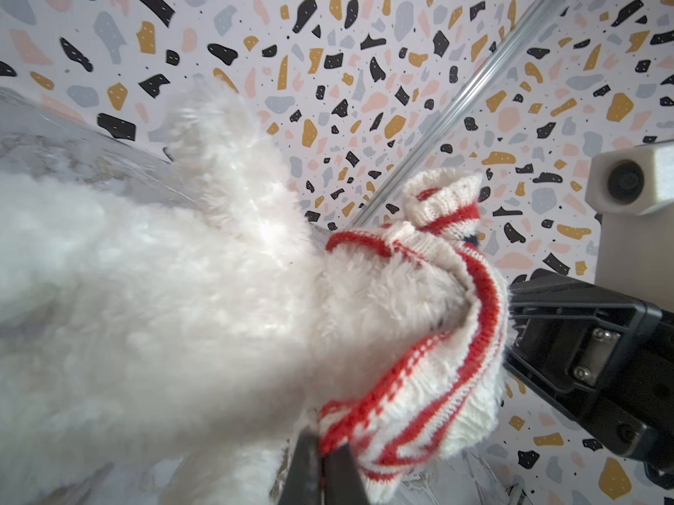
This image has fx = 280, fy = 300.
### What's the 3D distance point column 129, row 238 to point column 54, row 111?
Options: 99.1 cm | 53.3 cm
53.3 cm

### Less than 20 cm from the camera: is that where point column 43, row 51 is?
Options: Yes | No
No

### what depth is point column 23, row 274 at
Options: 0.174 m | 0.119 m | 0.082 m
0.082 m

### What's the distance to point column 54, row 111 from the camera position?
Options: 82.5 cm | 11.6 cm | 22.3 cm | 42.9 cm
42.9 cm

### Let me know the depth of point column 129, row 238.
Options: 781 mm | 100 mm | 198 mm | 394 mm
100 mm

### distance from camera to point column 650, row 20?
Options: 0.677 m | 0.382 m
0.677 m

